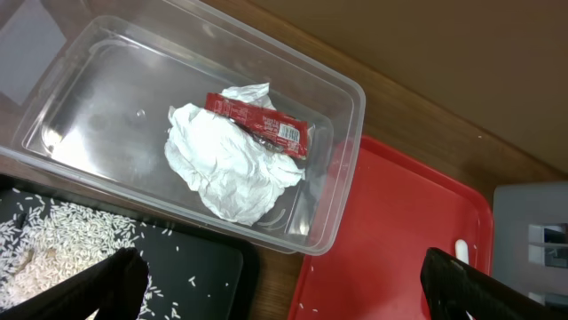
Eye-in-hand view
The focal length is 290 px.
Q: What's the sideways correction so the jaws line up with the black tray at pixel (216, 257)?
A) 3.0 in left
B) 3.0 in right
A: A) 3.0 in left
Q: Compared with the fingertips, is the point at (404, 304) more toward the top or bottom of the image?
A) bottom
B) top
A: A) bottom
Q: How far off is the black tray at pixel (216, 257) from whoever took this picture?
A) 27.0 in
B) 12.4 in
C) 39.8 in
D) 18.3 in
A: B) 12.4 in
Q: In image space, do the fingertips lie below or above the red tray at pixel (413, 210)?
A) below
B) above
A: A) below
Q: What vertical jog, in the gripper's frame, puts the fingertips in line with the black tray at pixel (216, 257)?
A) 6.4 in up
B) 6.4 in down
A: B) 6.4 in down
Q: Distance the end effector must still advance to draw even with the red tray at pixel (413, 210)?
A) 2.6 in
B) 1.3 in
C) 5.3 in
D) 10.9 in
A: D) 10.9 in
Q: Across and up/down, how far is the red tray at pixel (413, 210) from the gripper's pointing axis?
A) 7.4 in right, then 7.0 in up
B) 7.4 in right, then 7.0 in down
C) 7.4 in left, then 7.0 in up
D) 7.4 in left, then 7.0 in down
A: B) 7.4 in right, then 7.0 in down
